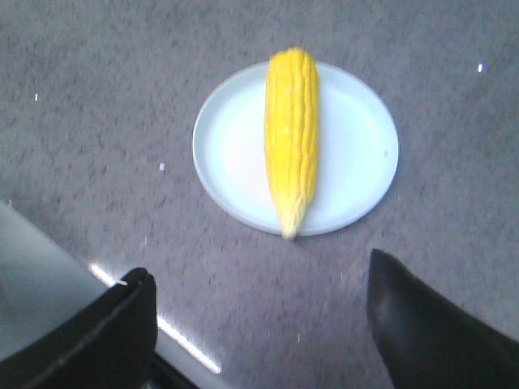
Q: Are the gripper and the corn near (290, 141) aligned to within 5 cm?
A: Yes
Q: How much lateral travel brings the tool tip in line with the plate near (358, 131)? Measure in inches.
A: Right: 3.6 in
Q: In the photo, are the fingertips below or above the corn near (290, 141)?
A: Below
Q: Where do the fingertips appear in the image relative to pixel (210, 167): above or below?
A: Below
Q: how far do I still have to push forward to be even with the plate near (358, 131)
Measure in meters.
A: 0.280 m
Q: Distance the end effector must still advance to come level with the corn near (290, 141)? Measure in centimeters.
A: 22.2 cm
